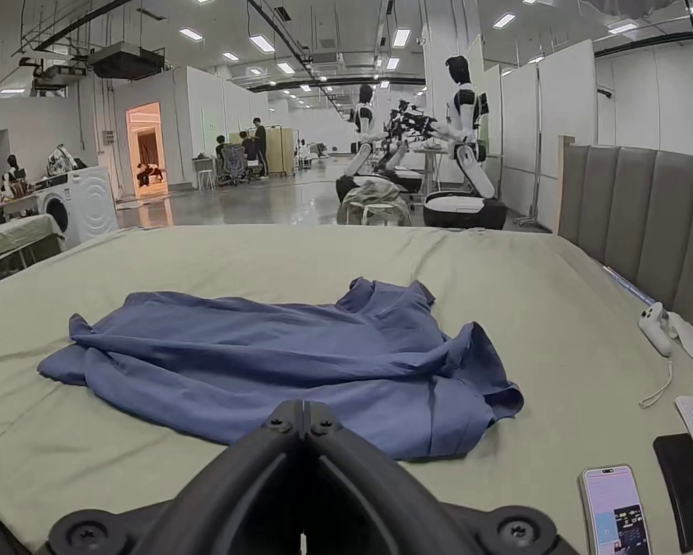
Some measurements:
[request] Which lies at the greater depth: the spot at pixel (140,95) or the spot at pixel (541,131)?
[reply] spot at pixel (140,95)
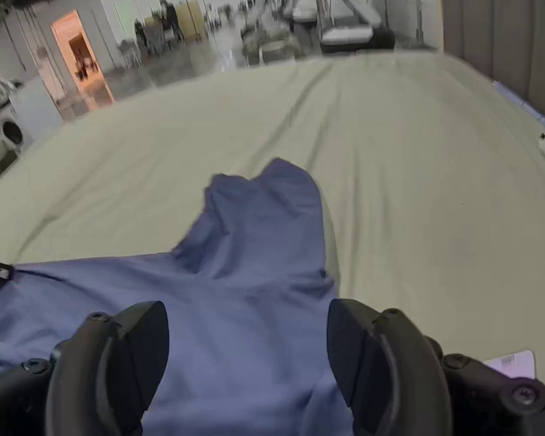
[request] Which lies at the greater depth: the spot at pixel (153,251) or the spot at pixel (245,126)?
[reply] spot at pixel (245,126)
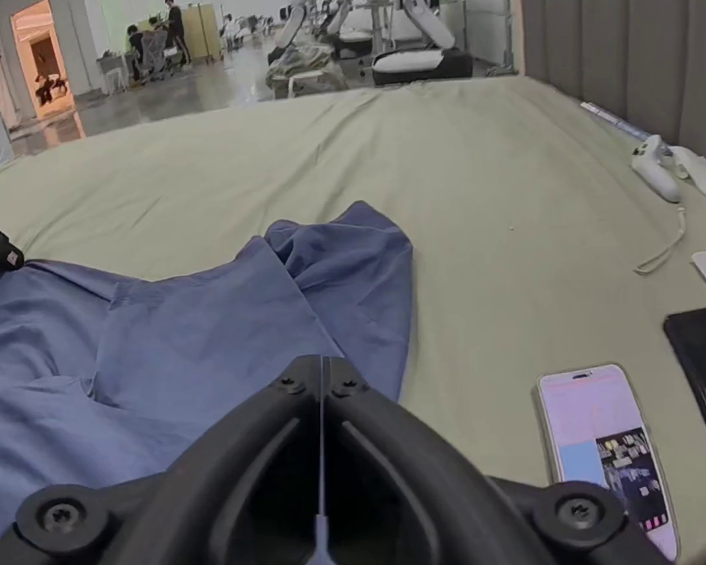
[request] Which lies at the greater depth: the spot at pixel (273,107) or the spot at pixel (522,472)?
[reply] spot at pixel (273,107)
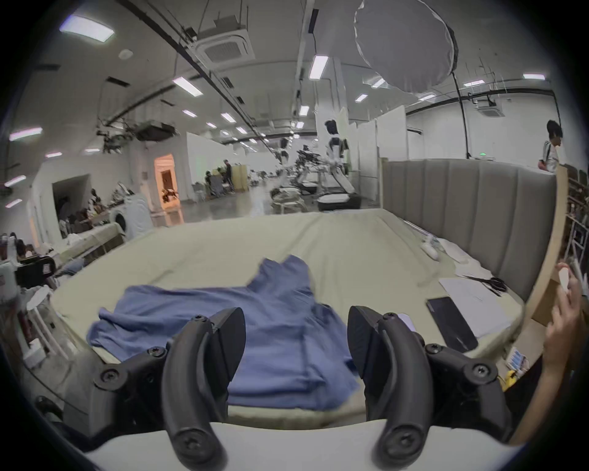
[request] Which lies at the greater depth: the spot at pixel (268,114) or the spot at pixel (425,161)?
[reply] spot at pixel (268,114)
